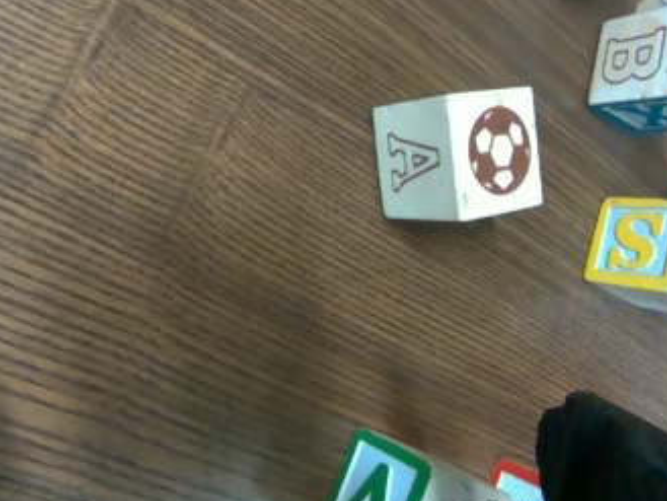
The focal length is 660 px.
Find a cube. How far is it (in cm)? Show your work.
Pixel: (457, 153)
Opposite edges: (375, 165), (538, 149)
Apparent size = sqrt((538 - 375)**2 + (165 - 149)**2) = 164 px
Actual size ~ 4.1 cm
Distance from the camera = focal length * actual size / apparent size = 660 * 4.1 / 164 = 16.5 cm
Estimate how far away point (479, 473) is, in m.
0.199
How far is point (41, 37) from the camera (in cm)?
14.1
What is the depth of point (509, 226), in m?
0.203
